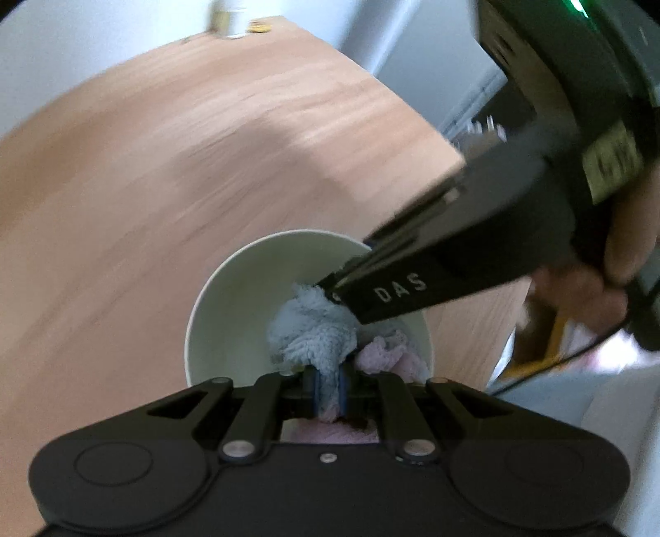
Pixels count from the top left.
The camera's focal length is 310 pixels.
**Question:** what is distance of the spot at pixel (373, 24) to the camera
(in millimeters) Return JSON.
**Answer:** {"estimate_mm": 470}

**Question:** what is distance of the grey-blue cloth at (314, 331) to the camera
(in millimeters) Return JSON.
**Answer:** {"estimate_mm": 136}

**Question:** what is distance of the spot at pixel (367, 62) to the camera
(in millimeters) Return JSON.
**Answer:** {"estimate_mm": 602}

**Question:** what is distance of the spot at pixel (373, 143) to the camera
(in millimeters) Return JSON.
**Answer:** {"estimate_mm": 274}

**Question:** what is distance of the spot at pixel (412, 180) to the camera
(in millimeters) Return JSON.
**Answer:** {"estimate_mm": 276}

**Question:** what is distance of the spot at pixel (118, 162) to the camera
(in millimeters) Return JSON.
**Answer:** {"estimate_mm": 176}

